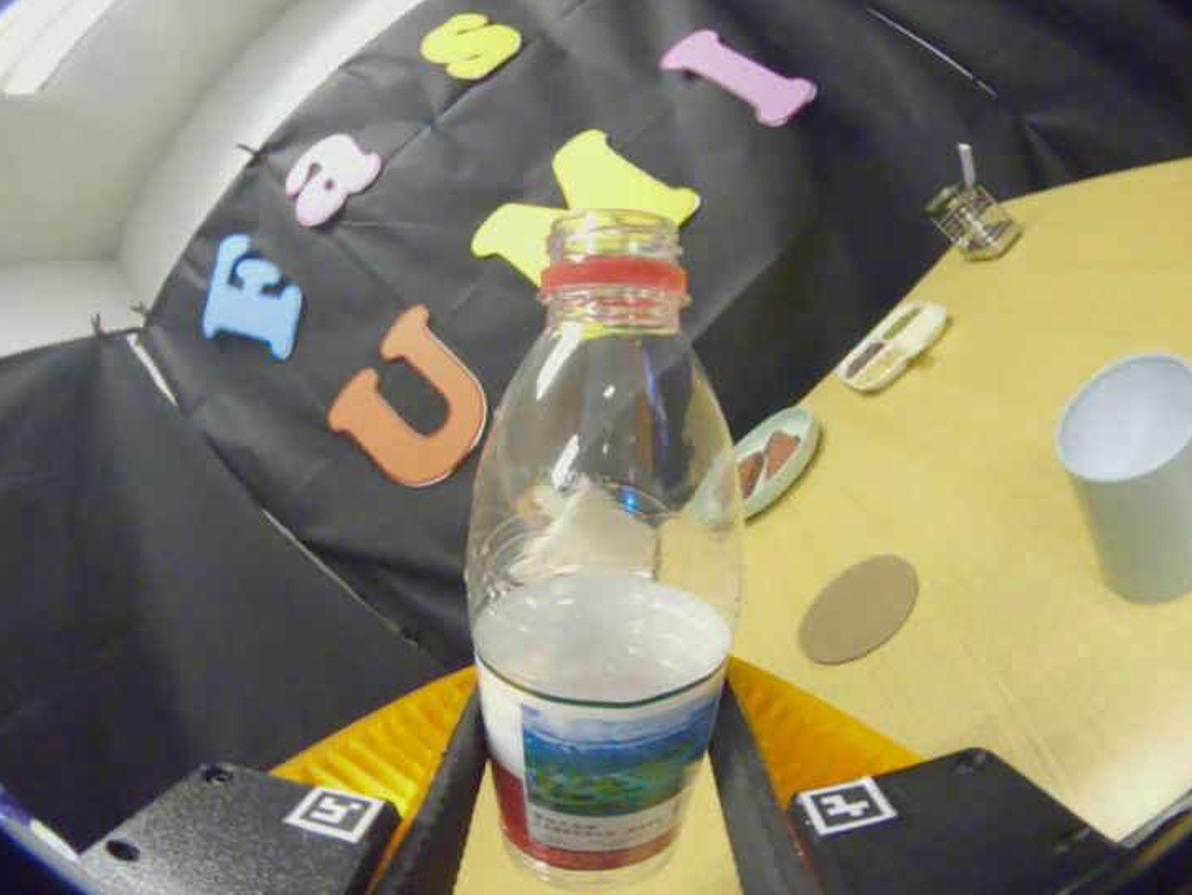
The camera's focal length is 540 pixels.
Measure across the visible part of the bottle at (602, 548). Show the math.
Real span: about 5.3 cm
Edge pixels: (470, 544), (741, 553)
Span in pixels = sqrt((741 - 470)^2 + (553 - 544)^2) = 271 px
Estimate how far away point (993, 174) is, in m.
0.699
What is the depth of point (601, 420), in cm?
9.5
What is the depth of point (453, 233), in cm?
94.0
